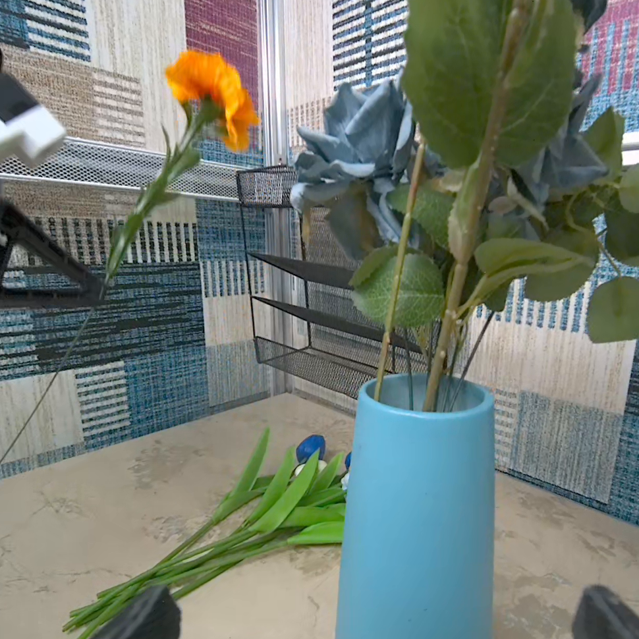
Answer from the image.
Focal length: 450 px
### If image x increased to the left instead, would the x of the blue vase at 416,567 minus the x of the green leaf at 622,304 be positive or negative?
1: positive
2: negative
1: positive

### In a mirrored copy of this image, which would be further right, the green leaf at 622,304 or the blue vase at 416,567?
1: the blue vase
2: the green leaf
1: the blue vase

